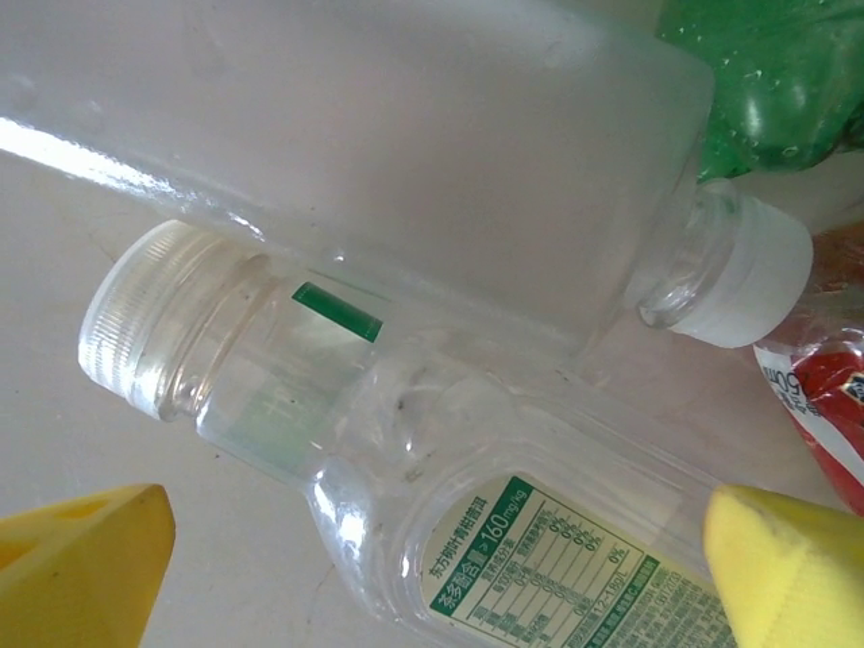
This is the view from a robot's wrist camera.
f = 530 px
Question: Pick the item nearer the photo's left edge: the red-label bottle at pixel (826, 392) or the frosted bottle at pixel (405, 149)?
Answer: the frosted bottle

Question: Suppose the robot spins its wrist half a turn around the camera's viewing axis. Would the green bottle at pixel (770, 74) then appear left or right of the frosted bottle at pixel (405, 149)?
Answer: left

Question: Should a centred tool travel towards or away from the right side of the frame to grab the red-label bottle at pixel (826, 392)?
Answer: towards

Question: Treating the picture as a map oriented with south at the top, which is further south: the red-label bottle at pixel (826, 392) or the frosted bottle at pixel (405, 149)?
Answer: the frosted bottle

